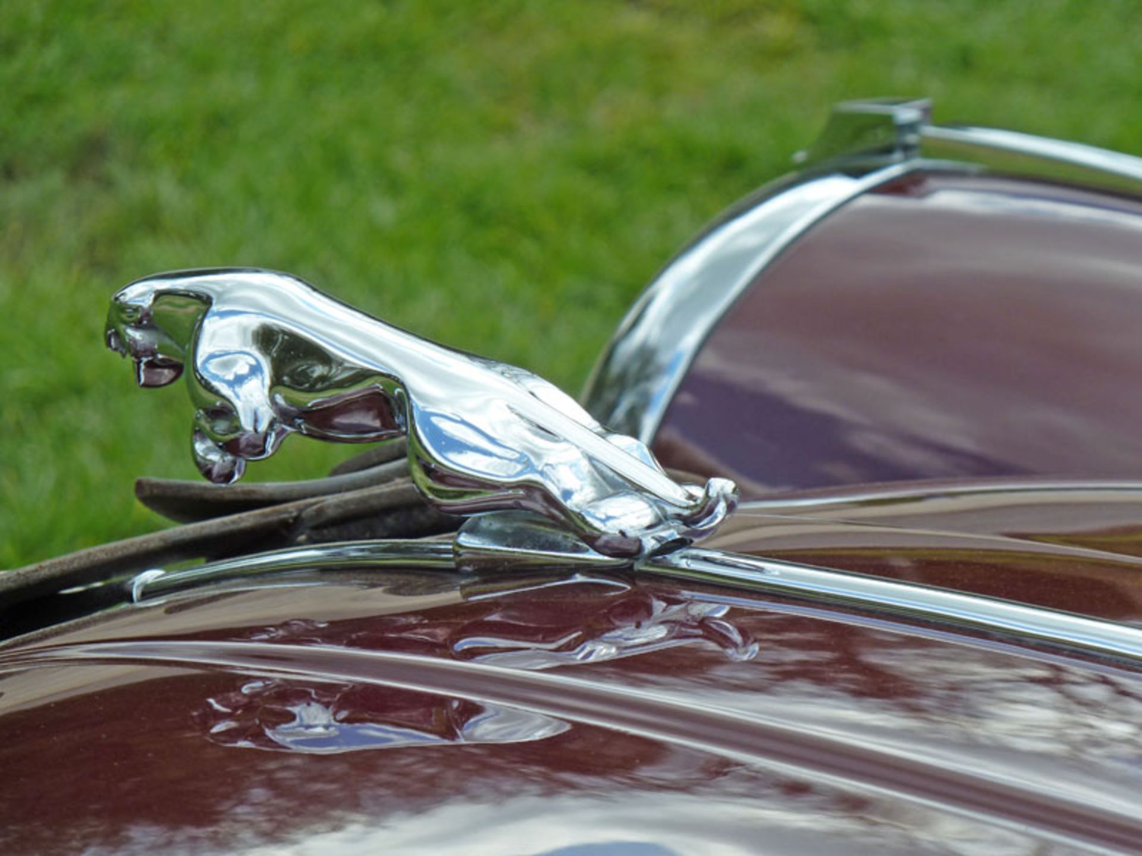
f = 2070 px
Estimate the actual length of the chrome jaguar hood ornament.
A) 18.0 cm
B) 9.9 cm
A) 18.0 cm

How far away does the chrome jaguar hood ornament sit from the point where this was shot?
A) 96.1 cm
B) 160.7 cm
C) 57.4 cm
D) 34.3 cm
C) 57.4 cm

